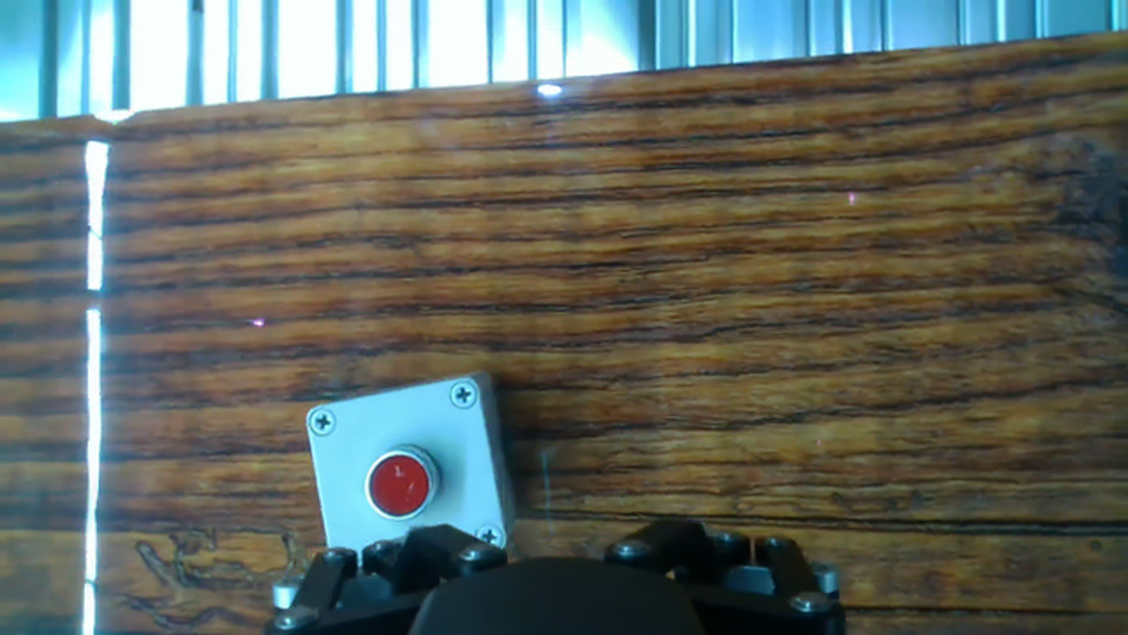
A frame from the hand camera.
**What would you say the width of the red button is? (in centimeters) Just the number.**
2.4

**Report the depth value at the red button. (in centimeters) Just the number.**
30.6

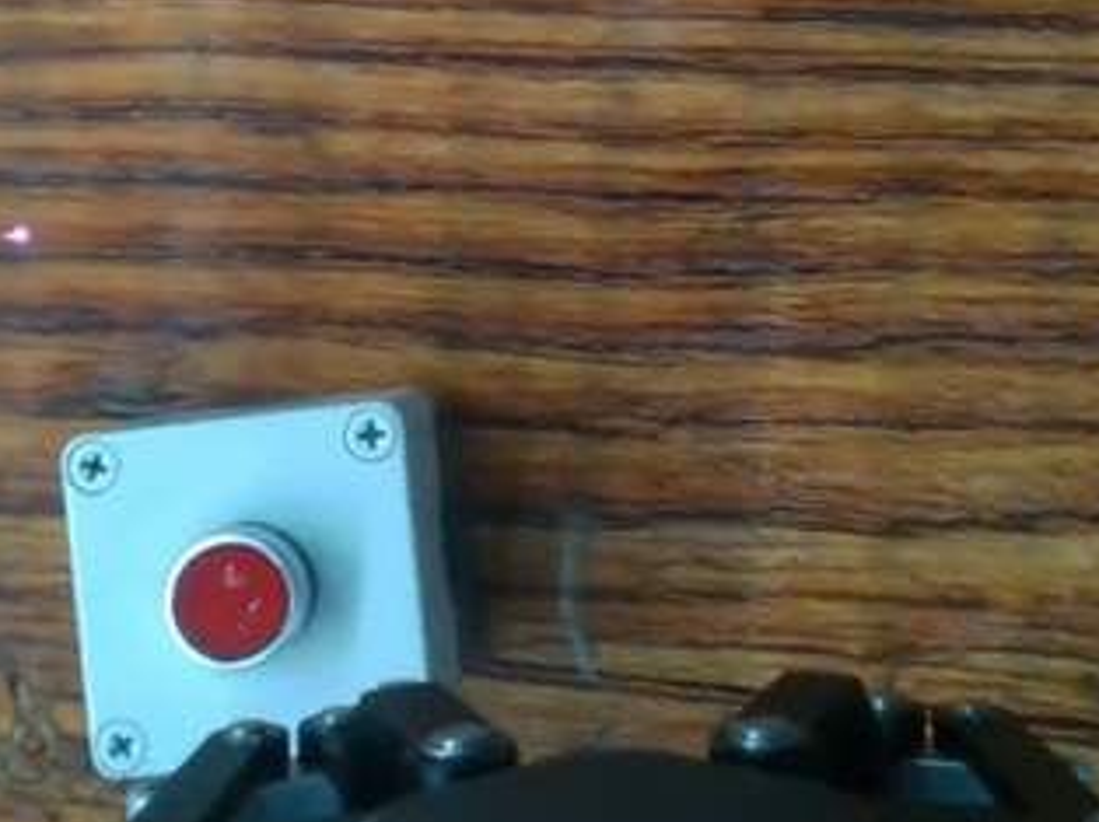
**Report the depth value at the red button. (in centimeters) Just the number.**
31.5

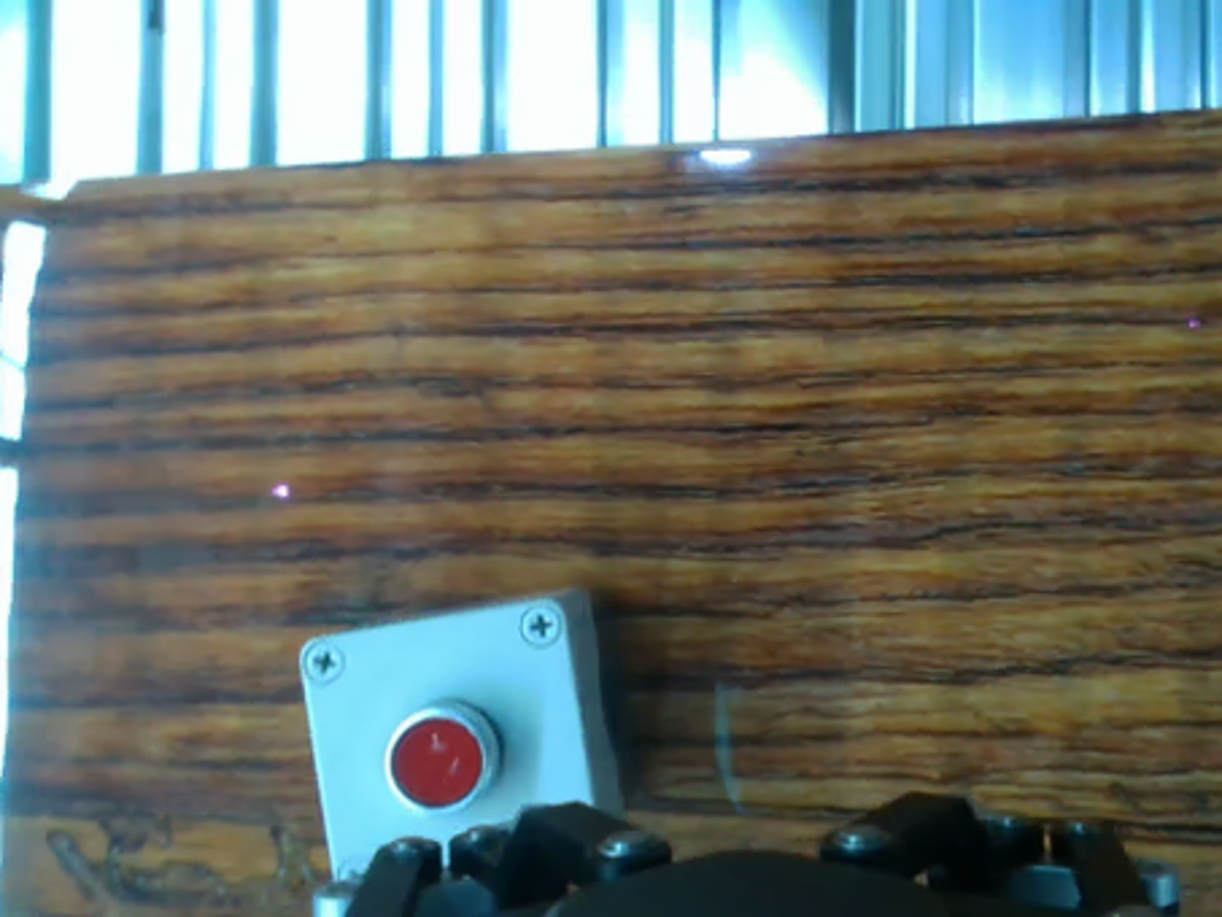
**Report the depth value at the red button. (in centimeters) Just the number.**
30.9

